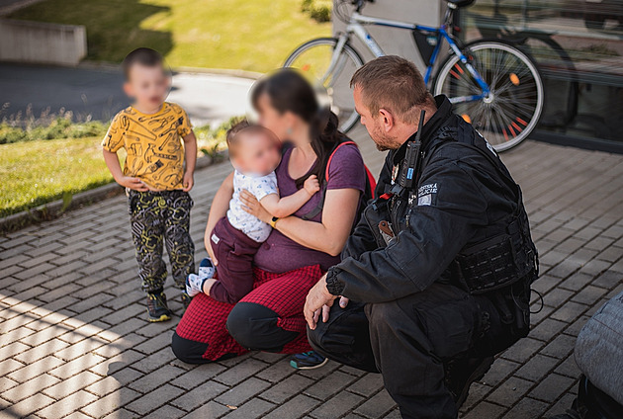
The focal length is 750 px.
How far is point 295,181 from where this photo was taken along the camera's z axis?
3.64 metres

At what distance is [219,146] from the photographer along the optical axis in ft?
24.0

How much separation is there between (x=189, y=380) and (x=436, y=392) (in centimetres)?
135

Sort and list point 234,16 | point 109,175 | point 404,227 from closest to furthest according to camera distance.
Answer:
point 404,227 < point 109,175 < point 234,16

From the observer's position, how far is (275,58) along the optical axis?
41.9 ft

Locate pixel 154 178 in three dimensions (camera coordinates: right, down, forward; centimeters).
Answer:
(-85, -17, 406)

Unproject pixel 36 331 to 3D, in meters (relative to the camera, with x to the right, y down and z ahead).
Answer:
(-1.53, 0.68, 4.14)

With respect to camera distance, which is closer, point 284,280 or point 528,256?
point 528,256

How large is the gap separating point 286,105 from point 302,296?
91 cm

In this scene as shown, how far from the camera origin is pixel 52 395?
351 cm

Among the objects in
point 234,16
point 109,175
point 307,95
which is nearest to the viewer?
point 307,95

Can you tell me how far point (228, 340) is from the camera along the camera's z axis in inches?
149

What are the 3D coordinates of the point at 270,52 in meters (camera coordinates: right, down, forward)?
(-0.72, -2.74, 13.05)

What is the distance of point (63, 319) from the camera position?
426 centimetres

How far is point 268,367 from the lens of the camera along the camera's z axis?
3725mm

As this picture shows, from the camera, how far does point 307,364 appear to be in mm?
3672

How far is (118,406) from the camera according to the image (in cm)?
341

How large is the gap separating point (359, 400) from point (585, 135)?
15.2 feet

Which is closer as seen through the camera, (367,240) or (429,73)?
(367,240)

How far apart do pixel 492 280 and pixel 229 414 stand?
4.38 ft

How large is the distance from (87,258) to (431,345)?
3020 millimetres

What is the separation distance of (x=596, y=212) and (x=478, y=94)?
2.03 m
